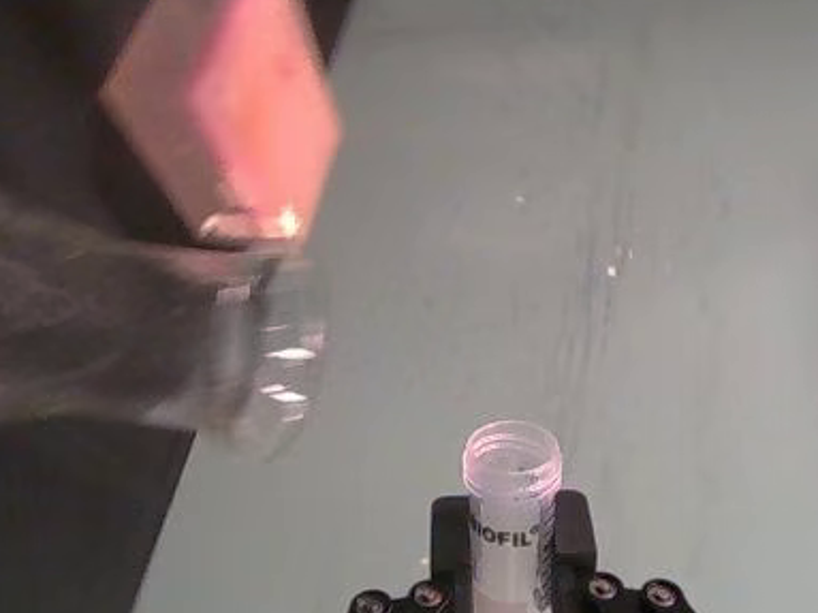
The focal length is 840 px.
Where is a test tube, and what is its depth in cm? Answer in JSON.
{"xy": [513, 464], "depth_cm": 14.9}
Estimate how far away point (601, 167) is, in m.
0.931
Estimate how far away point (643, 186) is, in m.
0.912
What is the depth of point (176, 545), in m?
0.758
